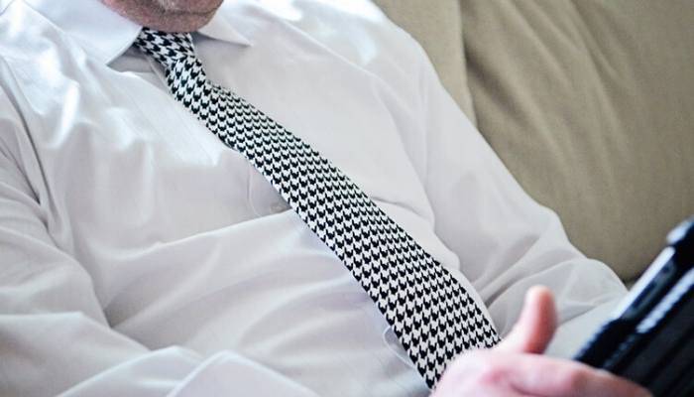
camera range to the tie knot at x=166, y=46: 4.2 feet
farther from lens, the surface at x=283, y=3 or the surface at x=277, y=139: the surface at x=283, y=3
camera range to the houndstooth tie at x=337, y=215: 3.9 feet
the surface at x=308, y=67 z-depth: 4.5 feet
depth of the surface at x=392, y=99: 4.6 feet
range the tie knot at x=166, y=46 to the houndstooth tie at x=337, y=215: 0.8 feet
